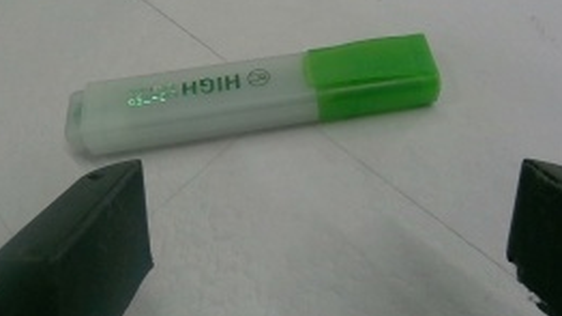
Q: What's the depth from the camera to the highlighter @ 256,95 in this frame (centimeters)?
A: about 14.9 cm
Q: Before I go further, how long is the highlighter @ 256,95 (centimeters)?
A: about 12.0 cm
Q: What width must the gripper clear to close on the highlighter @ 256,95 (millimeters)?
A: about 24 mm
